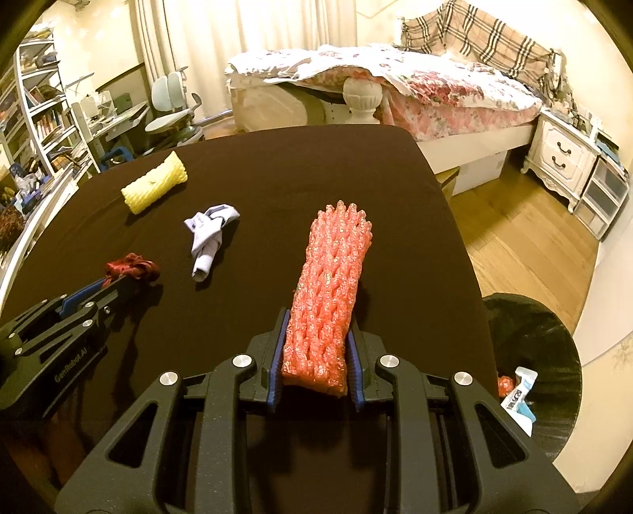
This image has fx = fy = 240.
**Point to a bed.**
415,95

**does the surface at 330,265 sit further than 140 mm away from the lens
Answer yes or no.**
no

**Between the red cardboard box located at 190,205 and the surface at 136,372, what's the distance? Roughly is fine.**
I'd need a view that shows the red cardboard box, and this one doesn't.

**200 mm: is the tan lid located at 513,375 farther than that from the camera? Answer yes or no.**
I can't spot any tan lid.

